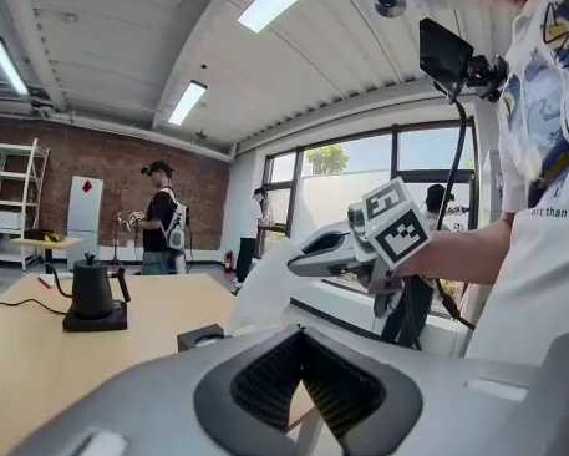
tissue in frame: Yes
